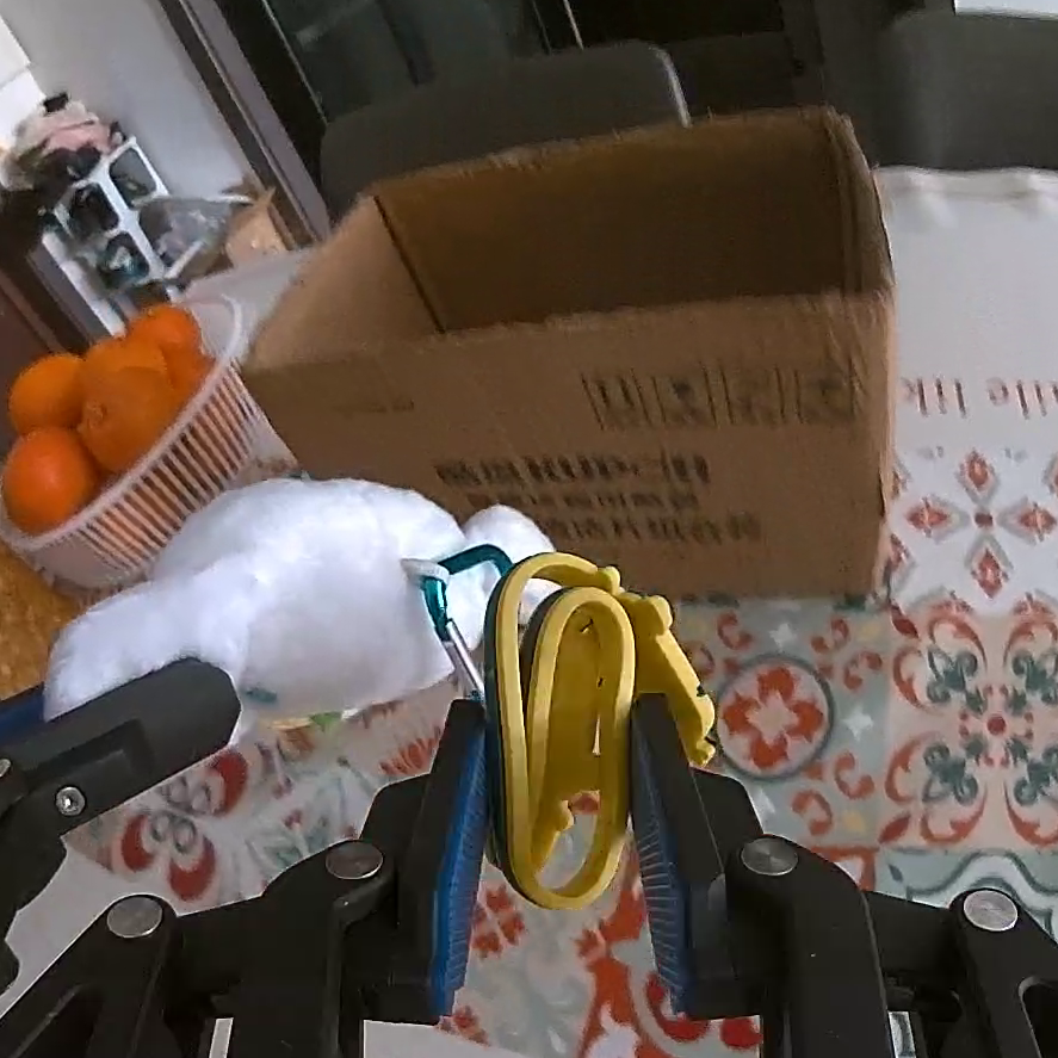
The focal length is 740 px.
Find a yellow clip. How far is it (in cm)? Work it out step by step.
Location: (567, 679)
Opposite edges: (582, 560), (618, 863)
Size in pixels = √((618 − 582)² + (863 − 560)²) = 305 px
True size ≈ 5.3 cm
Distance = focal length × true size / size in pixels = 740 × 5.3 / 305 = 12.9 cm
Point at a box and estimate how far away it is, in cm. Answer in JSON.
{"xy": [639, 340], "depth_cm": 20.6}
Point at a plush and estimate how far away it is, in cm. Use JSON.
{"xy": [289, 588], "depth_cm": 13.7}
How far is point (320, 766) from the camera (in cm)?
32.6
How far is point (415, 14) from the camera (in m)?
1.27
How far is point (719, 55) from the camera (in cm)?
254.4
